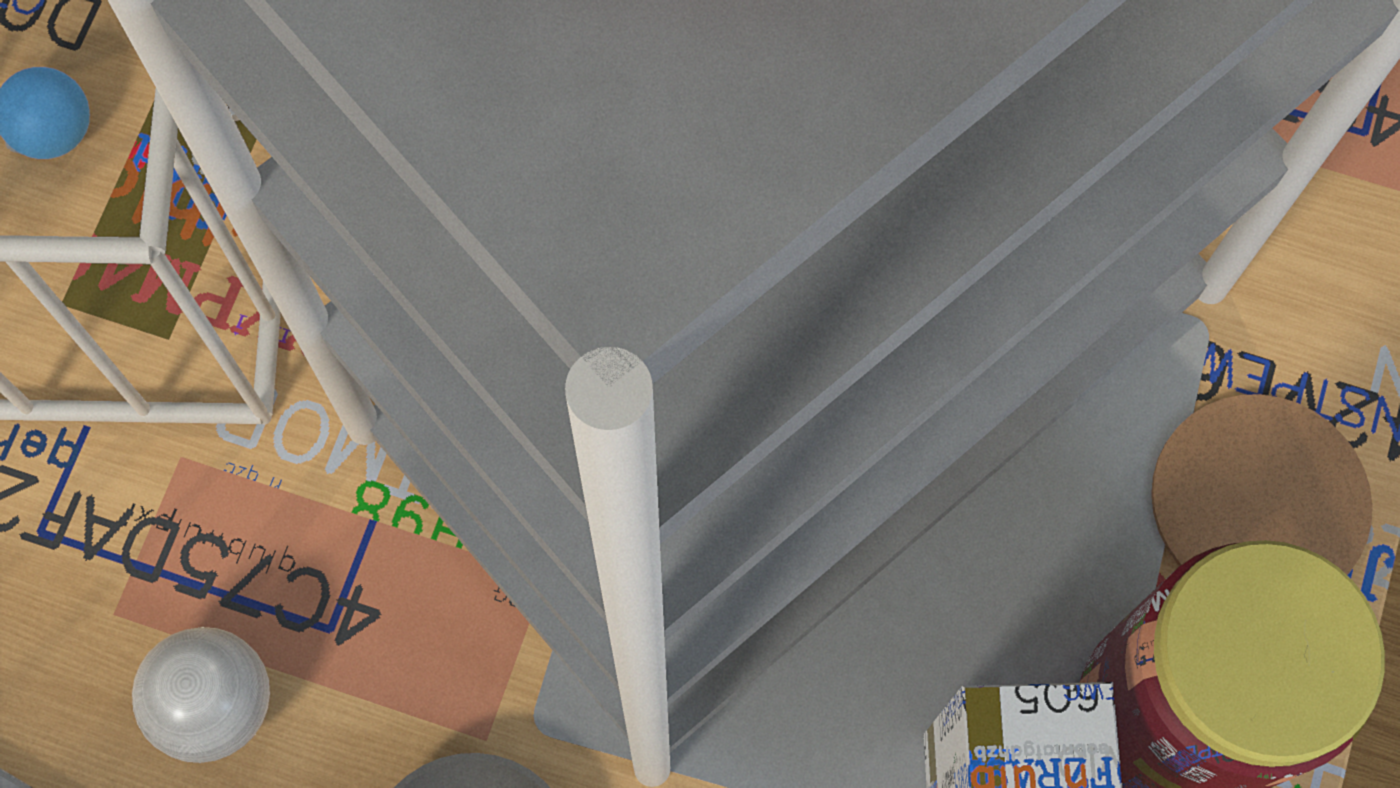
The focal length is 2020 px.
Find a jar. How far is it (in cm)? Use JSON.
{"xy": [1241, 670], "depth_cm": 73.6}
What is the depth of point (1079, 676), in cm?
88.9
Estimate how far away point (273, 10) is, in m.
0.39
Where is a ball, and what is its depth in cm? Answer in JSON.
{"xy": [200, 694], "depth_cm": 82.9}
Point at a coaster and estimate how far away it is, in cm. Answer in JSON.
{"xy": [1261, 482], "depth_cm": 91.2}
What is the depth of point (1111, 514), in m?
0.91
